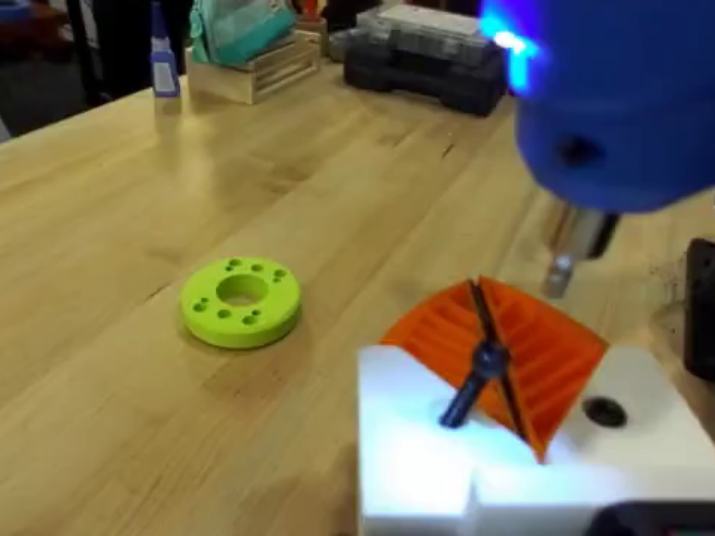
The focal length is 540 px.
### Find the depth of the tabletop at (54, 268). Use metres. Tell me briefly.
0.439 metres from the camera.

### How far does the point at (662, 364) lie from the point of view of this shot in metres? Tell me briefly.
Roughly 0.416 metres.

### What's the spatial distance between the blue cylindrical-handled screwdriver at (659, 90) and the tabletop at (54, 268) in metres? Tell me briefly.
approx 0.468 metres

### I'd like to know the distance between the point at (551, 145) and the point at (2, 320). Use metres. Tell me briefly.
About 0.423 metres, straight-line.

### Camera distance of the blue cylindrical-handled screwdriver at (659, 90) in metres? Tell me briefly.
About 0.066 metres.

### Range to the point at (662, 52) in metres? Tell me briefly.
Looks like 0.064 metres.

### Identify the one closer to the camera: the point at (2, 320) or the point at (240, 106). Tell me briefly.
The point at (2, 320), by the look of it.

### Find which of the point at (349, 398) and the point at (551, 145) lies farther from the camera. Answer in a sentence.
That would be the point at (349, 398).

